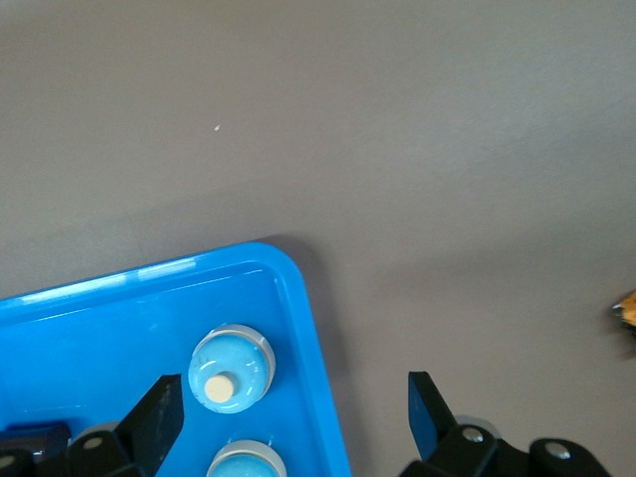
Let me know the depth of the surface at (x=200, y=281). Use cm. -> 30.3 cm.
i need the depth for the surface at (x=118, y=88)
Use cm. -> 29.5 cm.
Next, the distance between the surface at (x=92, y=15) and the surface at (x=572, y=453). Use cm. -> 38.0 cm.
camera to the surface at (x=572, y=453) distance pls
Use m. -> 0.093 m.
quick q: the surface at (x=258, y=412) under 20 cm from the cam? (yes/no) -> No.
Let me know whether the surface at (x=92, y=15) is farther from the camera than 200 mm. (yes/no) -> Yes.
